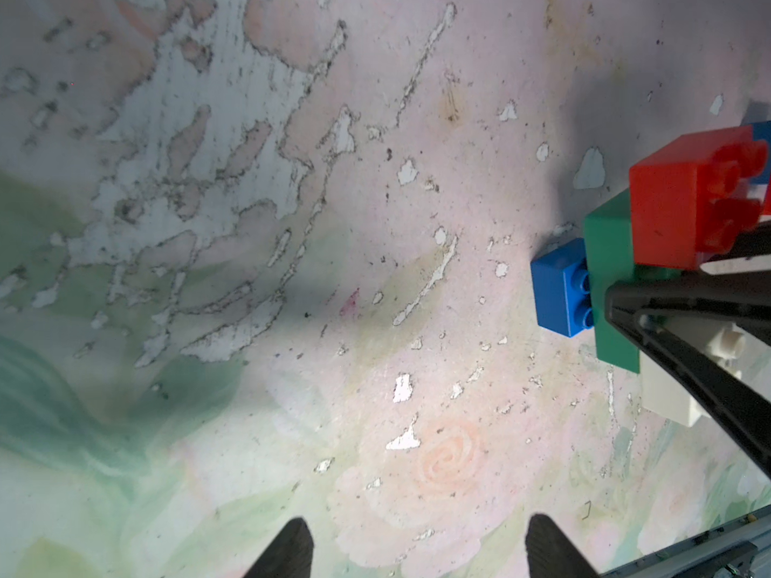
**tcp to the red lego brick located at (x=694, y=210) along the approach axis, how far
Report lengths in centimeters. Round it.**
4 cm

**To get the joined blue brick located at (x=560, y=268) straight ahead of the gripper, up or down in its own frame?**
Up

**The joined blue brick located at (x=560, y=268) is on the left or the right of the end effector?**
Right

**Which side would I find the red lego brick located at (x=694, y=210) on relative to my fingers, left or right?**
Right

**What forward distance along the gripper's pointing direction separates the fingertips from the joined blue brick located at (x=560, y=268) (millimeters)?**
80 mm

